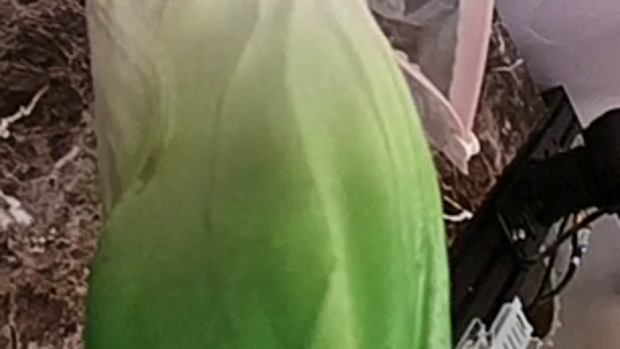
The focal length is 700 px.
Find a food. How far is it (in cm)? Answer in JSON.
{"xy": [266, 335], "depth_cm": 7.0}
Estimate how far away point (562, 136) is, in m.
0.788
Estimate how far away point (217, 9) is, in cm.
9.6
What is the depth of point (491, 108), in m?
0.677
